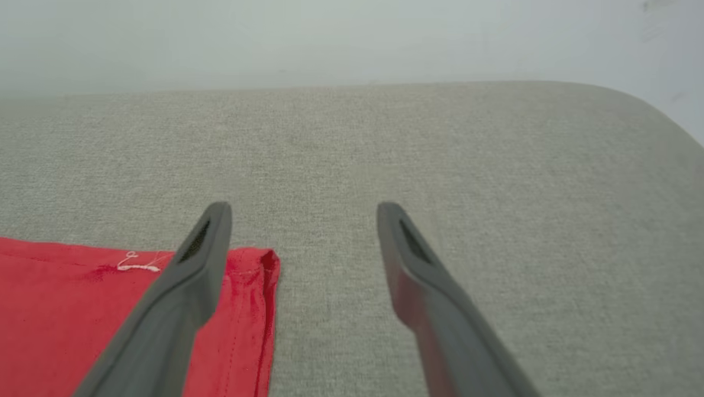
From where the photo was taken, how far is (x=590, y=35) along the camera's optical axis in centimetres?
52.6

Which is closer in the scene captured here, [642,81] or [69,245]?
[69,245]

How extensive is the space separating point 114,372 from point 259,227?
0.559 feet

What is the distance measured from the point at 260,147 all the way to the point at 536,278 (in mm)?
201

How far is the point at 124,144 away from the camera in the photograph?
0.926ft

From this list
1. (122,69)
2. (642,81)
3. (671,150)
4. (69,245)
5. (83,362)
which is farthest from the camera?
(642,81)

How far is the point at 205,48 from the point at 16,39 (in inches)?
10.41

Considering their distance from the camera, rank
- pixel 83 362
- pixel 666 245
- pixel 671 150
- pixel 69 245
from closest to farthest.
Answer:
pixel 83 362
pixel 69 245
pixel 666 245
pixel 671 150

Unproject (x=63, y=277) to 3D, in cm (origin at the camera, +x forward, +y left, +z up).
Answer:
(18.9, 16.1, -4.4)

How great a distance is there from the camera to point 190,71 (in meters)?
0.502

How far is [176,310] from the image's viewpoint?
0.071m

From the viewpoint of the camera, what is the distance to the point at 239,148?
28.3 cm

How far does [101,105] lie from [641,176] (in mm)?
460

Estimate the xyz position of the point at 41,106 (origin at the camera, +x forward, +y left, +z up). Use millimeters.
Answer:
(335, 313, 93)

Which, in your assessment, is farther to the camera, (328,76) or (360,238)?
(328,76)

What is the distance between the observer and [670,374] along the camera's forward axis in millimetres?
191

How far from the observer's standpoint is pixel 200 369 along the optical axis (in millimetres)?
166

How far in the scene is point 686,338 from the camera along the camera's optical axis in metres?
0.204

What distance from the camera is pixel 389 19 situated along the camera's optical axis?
1.584ft

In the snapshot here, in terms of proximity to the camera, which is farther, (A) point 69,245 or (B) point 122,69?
(B) point 122,69

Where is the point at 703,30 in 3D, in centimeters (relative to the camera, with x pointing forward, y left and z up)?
(53.5, -46.7, 22.4)

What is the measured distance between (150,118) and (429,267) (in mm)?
314

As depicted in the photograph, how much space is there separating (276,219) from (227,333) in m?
0.078
